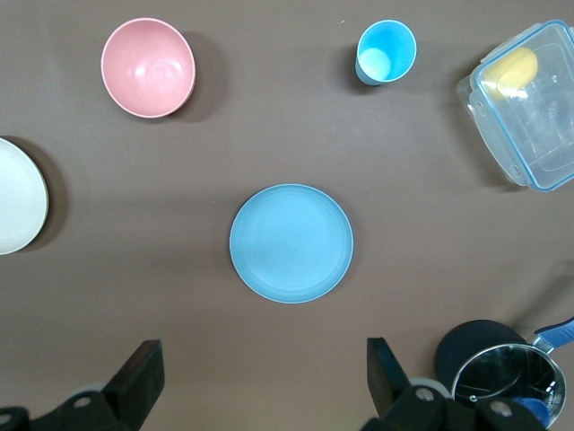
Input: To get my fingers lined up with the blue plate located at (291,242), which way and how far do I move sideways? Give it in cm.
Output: right 1.9
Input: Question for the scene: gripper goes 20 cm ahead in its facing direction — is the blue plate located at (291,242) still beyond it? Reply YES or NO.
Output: YES
